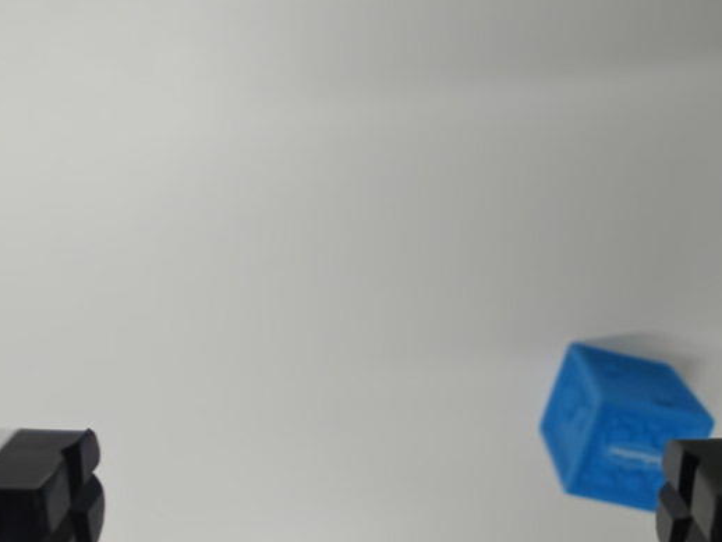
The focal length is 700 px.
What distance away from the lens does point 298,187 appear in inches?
13.01

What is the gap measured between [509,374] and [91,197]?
0.729ft

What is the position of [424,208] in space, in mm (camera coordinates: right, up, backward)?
(30, 30, -332)

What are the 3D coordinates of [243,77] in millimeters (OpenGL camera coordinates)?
(-52, 85, -313)

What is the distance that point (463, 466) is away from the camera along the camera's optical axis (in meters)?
0.385

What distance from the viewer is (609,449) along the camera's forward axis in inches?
12.50

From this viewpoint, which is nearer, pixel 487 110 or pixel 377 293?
pixel 487 110

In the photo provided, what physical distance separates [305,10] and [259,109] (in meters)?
0.047

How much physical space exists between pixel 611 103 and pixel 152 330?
0.245 meters

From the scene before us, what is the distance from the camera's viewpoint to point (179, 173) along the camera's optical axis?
1.084 feet

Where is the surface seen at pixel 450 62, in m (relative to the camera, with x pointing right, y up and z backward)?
(0.039, 0.092, -0.308)

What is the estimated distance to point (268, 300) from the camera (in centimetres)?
35.2

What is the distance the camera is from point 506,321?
0.353 metres

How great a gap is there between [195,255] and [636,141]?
8.39 inches

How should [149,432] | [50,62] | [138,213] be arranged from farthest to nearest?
1. [149,432]
2. [138,213]
3. [50,62]

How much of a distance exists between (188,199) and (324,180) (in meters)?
0.064

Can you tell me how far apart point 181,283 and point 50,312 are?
0.067 meters

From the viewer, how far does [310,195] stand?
1.088 feet

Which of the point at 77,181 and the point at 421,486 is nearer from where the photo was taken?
the point at 77,181

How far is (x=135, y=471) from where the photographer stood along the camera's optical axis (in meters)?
0.391

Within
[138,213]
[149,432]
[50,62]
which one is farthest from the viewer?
[149,432]

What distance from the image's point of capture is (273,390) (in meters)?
0.371

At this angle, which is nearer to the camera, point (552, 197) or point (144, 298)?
point (552, 197)
